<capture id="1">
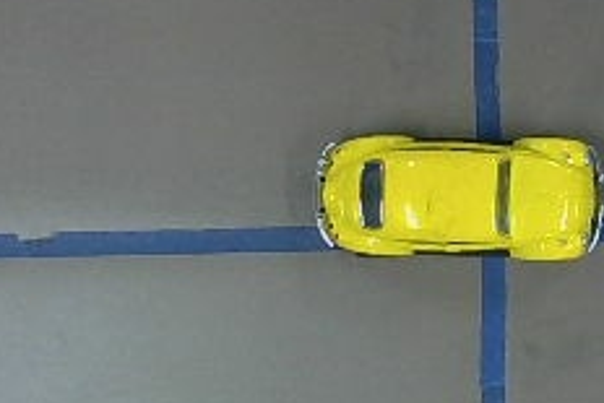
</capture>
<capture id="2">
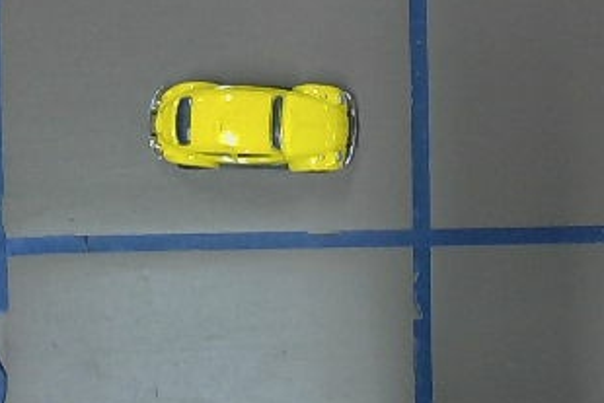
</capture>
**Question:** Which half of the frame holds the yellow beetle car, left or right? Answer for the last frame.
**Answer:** Left

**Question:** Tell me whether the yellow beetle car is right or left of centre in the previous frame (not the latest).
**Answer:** Right

